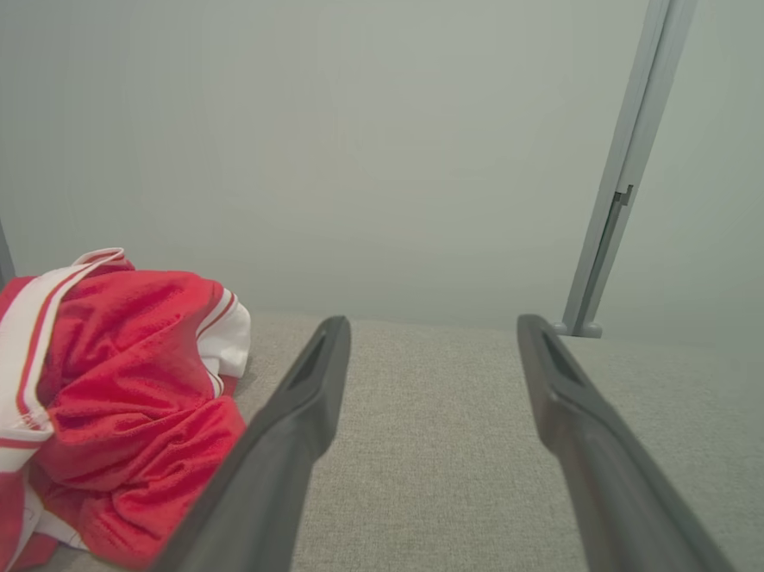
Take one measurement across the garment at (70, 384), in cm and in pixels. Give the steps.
Physical size ~ 14.7 cm
Edge pixels: (70, 266), (70, 544)
Apparent size = 544 - 266 = 278 px
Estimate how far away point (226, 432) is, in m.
0.221
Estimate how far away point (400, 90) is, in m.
0.603
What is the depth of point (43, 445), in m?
0.175
